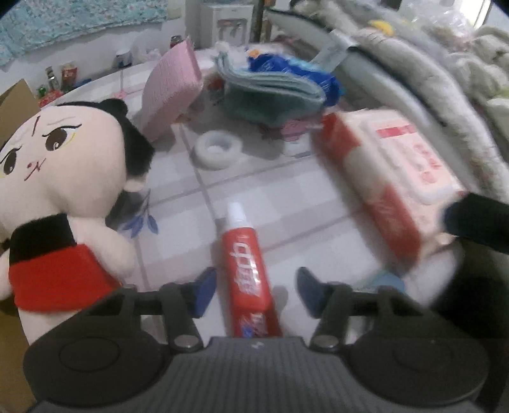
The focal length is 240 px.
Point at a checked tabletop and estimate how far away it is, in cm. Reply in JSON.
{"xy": [286, 203], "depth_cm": 22.8}
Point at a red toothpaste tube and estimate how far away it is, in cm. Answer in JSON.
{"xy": [245, 267], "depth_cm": 16.2}
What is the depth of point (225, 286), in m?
0.18
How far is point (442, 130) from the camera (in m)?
0.21
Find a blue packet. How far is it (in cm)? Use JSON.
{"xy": [286, 64], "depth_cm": 26.3}
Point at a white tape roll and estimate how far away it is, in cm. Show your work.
Location: (218, 148)
Edges: (193, 152), (242, 147)
Apparent size = √((242 − 193)² + (152 − 147)²) = 49 px
Real size ≈ 5.2 cm
Distance from the camera = focal length × real size ÷ apparent size = 240 × 5.2 ÷ 49 = 25.5 cm
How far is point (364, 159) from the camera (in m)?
0.22
